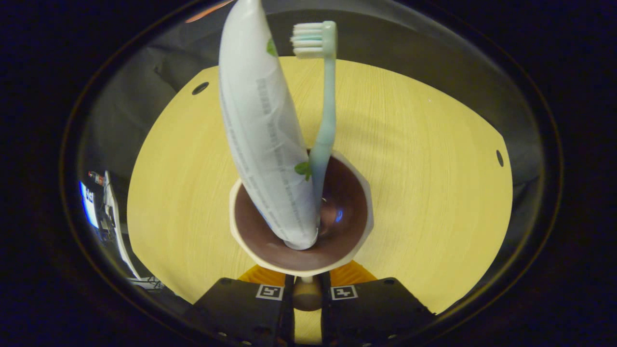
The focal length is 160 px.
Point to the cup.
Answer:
(342, 230)

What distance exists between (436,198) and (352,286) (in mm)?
187

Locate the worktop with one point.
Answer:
[424, 193]

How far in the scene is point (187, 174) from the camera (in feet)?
0.670

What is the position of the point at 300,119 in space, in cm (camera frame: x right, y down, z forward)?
(-0.9, -10.6, 19.7)

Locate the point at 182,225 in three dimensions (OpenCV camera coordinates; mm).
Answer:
(-194, 65, 185)

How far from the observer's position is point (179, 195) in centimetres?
19.8

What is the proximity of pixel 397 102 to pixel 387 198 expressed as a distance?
7.26 inches

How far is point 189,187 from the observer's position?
0.197 metres

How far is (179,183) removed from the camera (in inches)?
8.03

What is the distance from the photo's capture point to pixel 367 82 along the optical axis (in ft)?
0.671

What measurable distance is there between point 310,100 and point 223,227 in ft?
0.762

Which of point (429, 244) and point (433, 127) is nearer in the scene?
point (429, 244)

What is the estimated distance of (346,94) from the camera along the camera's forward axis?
0.201 meters

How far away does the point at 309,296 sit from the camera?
0.070m

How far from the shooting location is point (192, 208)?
187 millimetres

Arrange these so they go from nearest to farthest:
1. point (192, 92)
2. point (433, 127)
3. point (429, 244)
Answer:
point (429, 244)
point (433, 127)
point (192, 92)

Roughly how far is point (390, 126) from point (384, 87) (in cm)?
10.6

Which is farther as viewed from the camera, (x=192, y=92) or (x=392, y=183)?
(x=192, y=92)
